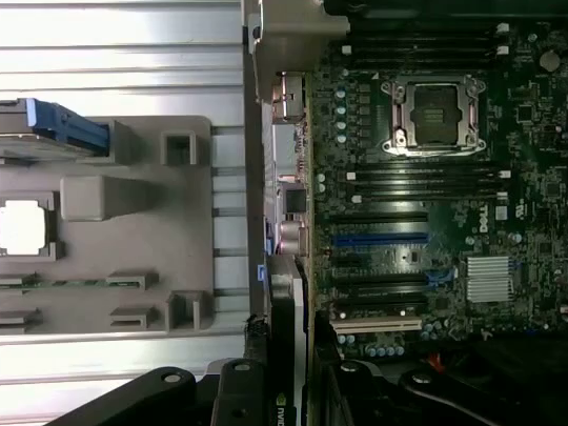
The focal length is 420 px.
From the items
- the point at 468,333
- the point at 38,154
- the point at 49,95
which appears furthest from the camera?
the point at 468,333

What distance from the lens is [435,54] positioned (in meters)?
0.394

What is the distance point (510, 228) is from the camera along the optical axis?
1.357 ft

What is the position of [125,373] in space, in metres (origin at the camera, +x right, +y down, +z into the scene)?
(-0.158, 0.161, 0.407)

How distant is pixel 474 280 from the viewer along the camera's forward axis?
0.408 meters

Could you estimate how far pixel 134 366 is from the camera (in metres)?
0.408

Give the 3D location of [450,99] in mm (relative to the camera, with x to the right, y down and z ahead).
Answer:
(159, -108, 398)

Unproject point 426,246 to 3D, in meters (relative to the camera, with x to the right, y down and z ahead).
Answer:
(0.138, 0.033, 0.406)

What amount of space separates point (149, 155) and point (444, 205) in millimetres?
288

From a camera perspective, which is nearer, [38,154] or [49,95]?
[38,154]

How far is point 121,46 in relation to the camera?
0.390 meters

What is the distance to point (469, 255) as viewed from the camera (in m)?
0.411

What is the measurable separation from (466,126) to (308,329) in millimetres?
333

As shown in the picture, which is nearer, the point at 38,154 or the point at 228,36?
the point at 38,154

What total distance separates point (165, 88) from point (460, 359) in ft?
1.229

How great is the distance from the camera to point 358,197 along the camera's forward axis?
1.237ft

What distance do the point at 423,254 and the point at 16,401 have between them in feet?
1.408

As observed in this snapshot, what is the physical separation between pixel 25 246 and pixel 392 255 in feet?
1.130

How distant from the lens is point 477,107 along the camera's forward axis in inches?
15.69

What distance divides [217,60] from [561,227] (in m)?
0.378

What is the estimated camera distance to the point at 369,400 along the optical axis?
90 millimetres

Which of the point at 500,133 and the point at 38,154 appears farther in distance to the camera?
the point at 500,133

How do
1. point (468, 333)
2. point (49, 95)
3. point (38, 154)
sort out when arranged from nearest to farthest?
point (38, 154)
point (49, 95)
point (468, 333)
